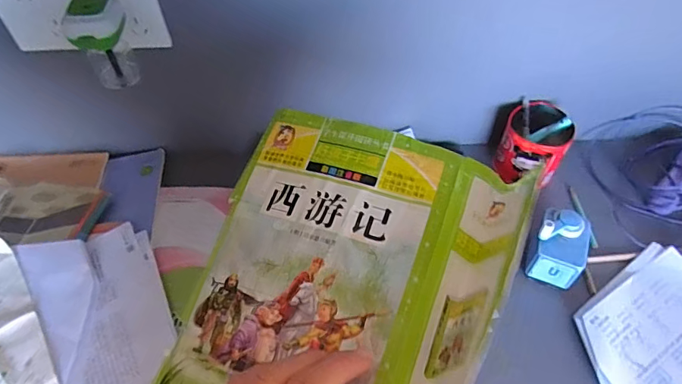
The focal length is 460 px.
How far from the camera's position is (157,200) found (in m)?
0.643

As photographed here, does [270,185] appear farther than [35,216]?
No

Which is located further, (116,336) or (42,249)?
(42,249)

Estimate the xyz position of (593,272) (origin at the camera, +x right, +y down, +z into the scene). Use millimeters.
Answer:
(336, 107, 608)

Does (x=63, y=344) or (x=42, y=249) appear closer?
(x=63, y=344)

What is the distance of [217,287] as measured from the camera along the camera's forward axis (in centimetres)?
32.4

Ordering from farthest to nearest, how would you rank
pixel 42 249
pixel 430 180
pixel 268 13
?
pixel 268 13
pixel 42 249
pixel 430 180

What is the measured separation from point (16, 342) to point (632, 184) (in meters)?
0.847

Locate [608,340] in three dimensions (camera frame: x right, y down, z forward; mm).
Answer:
(313, 173, 534)

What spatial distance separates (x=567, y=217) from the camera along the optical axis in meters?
0.569

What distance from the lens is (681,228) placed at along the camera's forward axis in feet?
2.127

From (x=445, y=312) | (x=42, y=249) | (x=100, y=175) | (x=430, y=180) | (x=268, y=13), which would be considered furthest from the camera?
(x=268, y=13)

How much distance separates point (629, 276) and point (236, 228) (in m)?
0.529

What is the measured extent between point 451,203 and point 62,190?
59.6 cm

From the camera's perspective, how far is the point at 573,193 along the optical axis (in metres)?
0.682

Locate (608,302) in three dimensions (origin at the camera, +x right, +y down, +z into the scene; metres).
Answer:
(0.333, 0.137, 0.568)

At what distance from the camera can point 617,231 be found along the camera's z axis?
2.087 feet

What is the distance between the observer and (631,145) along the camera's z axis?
0.733 m

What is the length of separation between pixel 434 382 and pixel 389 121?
573mm

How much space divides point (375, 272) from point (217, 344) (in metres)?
0.115

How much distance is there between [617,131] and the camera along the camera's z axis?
72.1cm

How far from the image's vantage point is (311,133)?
14.30 inches

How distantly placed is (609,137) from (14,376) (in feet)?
2.842
